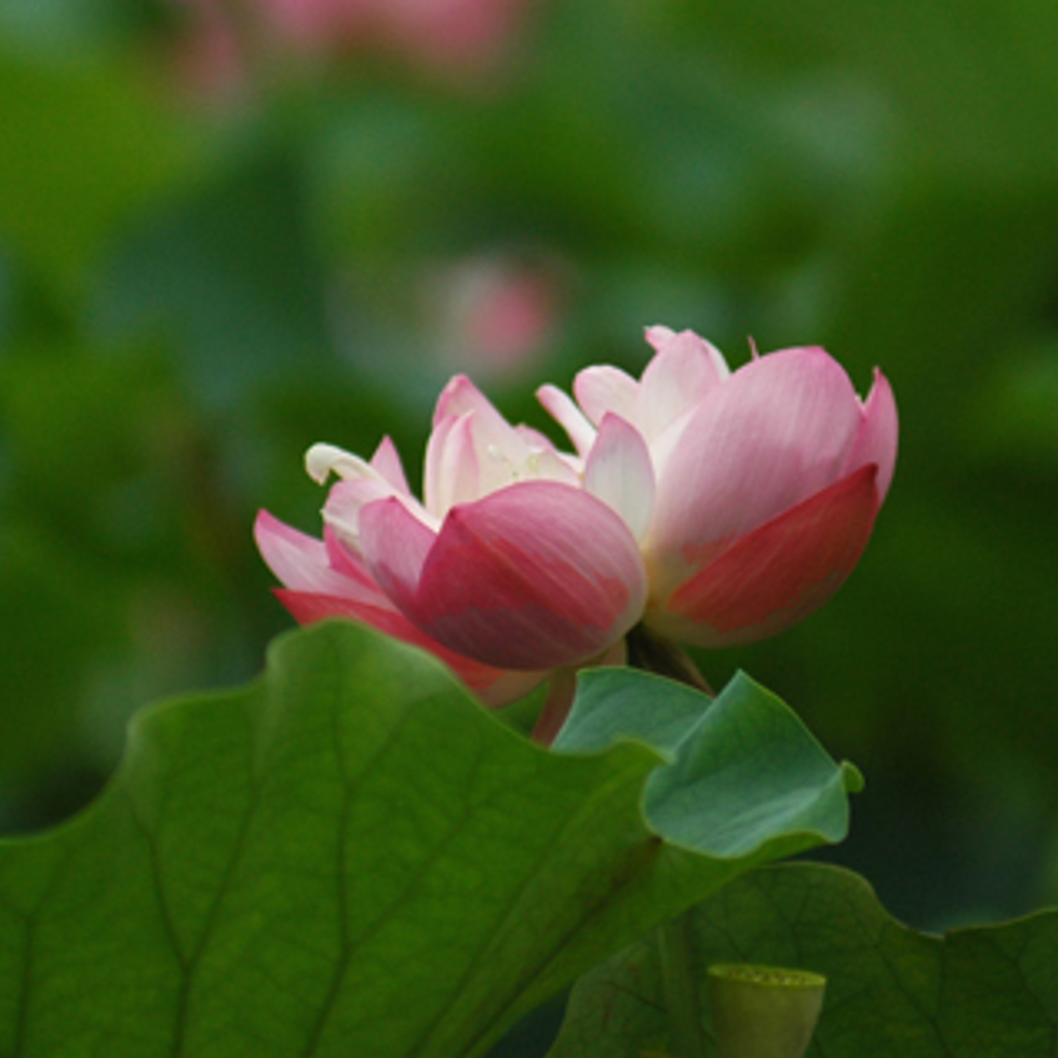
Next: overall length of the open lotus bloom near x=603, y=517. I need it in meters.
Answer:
0.167
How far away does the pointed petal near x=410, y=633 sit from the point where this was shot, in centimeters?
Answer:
87.5
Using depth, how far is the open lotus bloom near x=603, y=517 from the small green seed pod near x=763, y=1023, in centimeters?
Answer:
13.8
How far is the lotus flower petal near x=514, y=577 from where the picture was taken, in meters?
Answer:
0.828
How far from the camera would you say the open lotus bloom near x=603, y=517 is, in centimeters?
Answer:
82.8
